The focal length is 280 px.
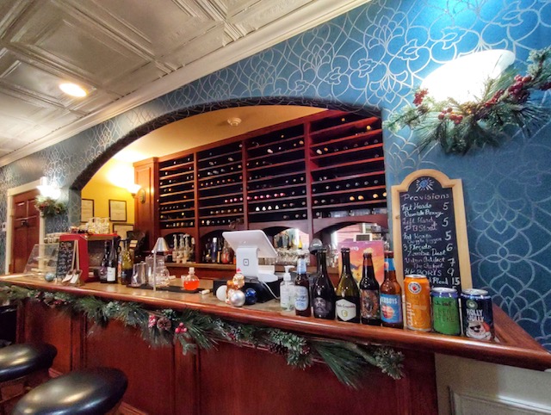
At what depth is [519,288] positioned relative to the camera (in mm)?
1207

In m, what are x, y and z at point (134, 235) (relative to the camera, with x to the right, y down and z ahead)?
(-2.45, 0.49, 4.87)

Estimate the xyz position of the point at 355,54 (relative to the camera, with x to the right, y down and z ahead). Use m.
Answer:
(0.48, -0.91, 1.66)

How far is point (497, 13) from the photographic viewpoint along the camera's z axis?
4.25 ft

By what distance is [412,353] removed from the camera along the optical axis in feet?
3.25

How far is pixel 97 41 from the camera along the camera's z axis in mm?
2012

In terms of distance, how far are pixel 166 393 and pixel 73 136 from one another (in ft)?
10.6

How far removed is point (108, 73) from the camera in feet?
7.88

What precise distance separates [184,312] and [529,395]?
1.55m

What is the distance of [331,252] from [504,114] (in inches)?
90.9

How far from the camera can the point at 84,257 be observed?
225cm

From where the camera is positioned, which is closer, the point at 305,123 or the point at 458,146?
the point at 458,146

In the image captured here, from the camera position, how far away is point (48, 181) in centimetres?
371

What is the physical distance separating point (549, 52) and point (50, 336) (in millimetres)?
3569

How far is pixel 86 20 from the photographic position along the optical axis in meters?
1.81

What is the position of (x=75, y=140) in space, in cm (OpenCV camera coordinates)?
(-242, -81, 339)

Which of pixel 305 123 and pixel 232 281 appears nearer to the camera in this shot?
pixel 232 281

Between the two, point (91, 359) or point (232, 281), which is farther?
point (91, 359)

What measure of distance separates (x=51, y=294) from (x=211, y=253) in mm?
2310

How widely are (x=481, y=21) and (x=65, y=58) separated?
2765mm

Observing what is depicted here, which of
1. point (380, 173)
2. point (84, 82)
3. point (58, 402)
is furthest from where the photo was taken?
point (380, 173)

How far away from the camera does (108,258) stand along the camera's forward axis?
2326 mm

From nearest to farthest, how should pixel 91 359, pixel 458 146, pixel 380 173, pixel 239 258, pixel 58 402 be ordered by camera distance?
pixel 58 402, pixel 458 146, pixel 239 258, pixel 91 359, pixel 380 173
